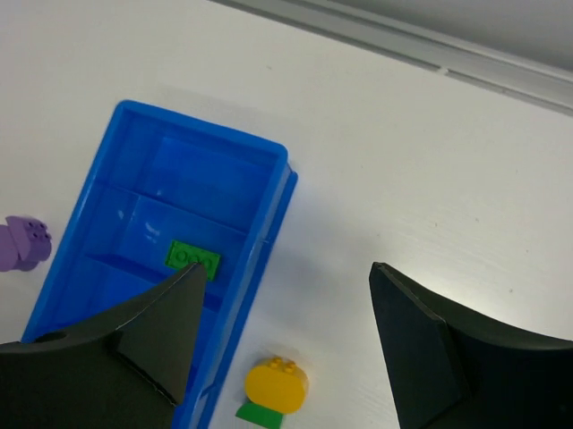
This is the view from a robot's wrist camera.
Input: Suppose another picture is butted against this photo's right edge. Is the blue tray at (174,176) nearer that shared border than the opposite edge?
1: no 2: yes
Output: 1
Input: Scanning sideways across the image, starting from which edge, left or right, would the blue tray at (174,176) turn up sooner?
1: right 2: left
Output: 2
